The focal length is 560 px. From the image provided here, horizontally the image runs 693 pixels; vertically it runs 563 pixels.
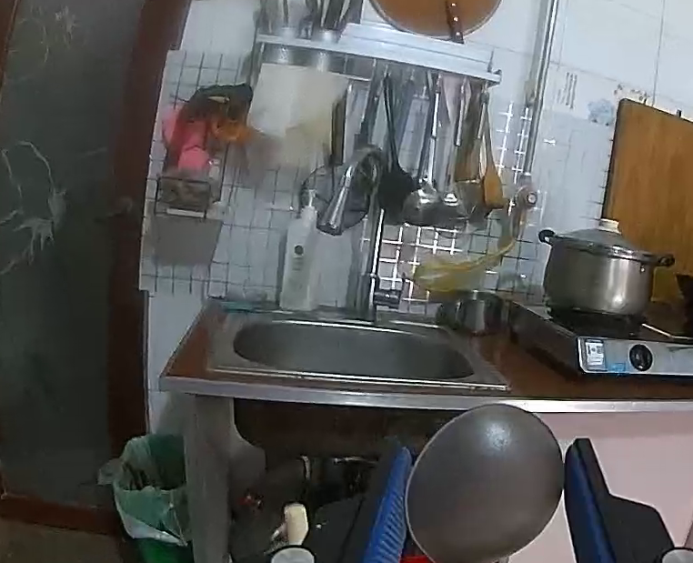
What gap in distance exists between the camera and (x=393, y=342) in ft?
3.803

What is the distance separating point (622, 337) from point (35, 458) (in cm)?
160.5

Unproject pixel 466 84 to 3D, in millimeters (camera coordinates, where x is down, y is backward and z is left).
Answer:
(-496, -1322, -278)

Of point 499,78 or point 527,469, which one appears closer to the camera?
point 527,469

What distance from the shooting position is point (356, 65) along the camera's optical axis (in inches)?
50.46

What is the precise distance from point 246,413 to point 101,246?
0.689 m

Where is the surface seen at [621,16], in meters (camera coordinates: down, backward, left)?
(-0.801, -1.375, -0.754)

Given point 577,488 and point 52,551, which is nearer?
point 577,488

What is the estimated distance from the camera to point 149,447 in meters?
1.295

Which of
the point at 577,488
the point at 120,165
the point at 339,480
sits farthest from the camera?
the point at 120,165

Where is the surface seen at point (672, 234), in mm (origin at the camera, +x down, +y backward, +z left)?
(-156, -1469, -959)

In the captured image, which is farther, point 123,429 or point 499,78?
point 123,429

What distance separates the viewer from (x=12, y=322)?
1.369 metres

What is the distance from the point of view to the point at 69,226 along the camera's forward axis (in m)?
1.348

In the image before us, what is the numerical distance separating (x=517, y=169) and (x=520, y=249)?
21.3 cm

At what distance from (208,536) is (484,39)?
1.327m

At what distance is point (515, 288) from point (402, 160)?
451mm

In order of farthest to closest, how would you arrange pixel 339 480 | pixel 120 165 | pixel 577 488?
pixel 120 165
pixel 339 480
pixel 577 488

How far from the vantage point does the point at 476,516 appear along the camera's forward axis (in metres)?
0.100

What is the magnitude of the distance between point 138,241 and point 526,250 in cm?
100.9

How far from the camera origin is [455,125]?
1.333m

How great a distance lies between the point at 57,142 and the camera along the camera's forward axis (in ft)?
4.295

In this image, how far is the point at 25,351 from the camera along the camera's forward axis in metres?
1.386
